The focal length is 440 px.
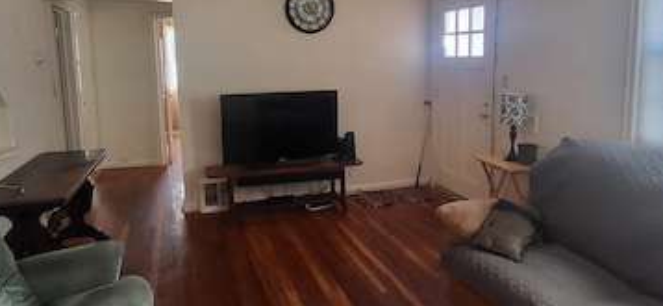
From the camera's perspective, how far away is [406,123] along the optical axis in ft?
15.4

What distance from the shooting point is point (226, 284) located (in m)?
2.82

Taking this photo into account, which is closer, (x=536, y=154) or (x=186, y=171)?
(x=536, y=154)

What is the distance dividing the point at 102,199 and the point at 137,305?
10.3 feet

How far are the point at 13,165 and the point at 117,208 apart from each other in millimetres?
1476

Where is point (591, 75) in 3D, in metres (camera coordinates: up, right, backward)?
(0.52, 1.68, -2.95)

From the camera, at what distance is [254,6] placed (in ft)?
12.9

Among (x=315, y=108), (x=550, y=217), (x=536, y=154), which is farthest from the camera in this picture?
(x=315, y=108)

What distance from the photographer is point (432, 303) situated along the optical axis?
2630mm

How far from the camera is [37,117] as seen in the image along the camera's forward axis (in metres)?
3.29

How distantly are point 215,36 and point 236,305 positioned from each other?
2.35m

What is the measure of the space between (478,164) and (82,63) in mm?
4693

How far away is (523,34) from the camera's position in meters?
3.42

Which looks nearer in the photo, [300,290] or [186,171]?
[300,290]

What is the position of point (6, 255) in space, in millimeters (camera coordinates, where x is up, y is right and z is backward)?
(-406, -1321, -1761)

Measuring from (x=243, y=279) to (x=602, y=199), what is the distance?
206 centimetres

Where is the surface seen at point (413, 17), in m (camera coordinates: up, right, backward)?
(1.40, 0.83, -4.47)

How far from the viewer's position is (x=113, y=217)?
3944mm

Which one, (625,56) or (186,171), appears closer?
(625,56)

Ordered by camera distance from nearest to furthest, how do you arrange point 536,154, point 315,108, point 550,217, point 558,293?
point 558,293 < point 550,217 < point 536,154 < point 315,108

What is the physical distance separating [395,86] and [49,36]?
10.8ft

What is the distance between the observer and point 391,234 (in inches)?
140

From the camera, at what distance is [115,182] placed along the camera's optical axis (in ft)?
16.6
